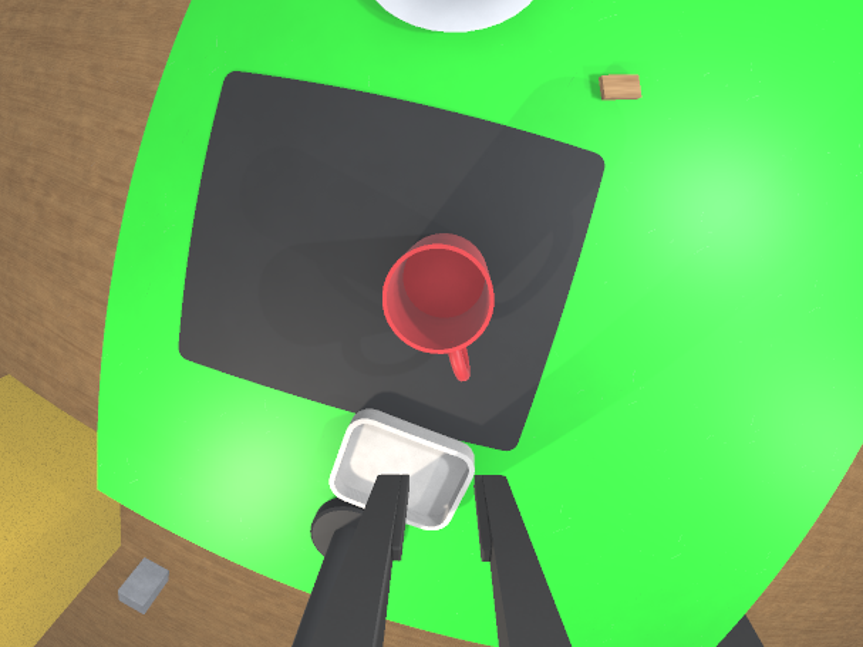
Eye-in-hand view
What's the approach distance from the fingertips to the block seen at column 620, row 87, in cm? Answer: I'd say 28.4cm.
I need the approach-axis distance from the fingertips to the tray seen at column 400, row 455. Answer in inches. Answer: The tray seen at column 400, row 455: 12.0in.
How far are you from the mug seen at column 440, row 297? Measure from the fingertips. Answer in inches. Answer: It measures 11.8in.
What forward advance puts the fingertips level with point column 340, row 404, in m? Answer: About 0.310m.
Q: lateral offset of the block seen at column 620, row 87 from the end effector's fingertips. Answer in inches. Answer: Looks like 5.9in right.
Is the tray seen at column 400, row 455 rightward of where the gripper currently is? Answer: No.
